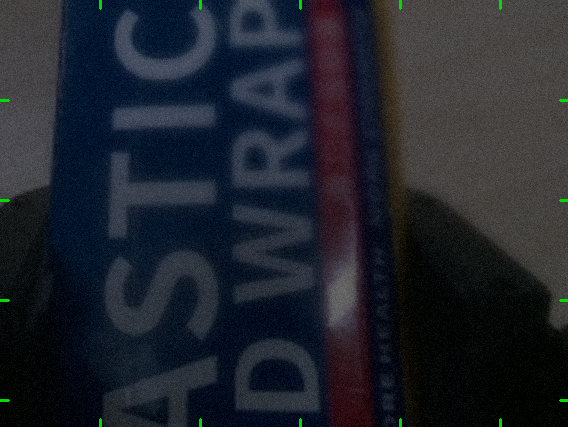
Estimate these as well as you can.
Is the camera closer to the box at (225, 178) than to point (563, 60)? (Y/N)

Y

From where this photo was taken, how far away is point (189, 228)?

8.4 centimeters

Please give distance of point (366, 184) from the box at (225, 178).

1.9 centimeters

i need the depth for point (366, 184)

9.0 centimeters

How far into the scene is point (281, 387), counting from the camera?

8.1 centimeters

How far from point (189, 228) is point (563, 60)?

28.7 centimeters

